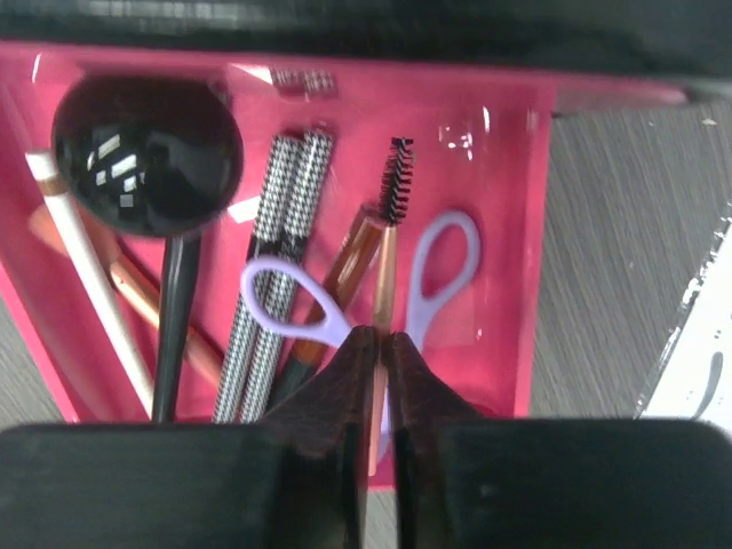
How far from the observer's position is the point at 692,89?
0.197ft

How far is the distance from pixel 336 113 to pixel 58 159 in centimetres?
9.3

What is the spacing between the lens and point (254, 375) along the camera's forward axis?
0.19 m

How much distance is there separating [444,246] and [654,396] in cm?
17.7

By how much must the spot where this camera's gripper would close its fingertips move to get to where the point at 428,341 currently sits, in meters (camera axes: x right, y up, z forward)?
(0.021, -0.007, 0.048)

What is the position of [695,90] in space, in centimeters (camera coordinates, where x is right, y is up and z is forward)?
(4.2, 2.3, 6.1)

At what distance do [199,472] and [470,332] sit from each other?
173mm

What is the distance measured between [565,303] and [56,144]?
0.23 metres

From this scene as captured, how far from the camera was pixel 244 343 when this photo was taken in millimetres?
186

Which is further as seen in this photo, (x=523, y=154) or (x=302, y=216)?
(x=302, y=216)

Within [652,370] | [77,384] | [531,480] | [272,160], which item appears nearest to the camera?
[531,480]

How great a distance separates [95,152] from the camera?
0.08 m

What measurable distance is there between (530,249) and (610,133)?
12.2 cm

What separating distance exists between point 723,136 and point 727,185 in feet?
0.08

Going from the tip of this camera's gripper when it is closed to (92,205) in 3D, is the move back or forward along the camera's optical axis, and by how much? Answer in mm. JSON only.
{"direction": "back", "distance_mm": 64}

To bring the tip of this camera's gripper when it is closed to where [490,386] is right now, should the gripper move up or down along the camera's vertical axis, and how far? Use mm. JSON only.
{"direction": "down", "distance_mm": 27}

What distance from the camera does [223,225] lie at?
174mm

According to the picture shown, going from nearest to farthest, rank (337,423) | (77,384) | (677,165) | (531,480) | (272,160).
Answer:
(531,480)
(337,423)
(272,160)
(77,384)
(677,165)

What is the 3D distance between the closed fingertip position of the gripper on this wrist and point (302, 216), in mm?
50

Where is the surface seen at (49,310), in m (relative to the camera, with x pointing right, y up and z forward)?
(-0.108, -0.012, 0.173)

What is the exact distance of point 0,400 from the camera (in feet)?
0.90

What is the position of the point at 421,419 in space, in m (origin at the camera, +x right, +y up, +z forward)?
(0.009, -0.023, 0.079)

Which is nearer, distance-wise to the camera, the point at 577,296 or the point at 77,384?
the point at 77,384

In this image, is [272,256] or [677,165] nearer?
[272,256]

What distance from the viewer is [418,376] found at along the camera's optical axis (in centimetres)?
10.1

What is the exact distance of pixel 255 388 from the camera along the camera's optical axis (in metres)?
0.20

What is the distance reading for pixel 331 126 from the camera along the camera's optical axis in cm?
16.2
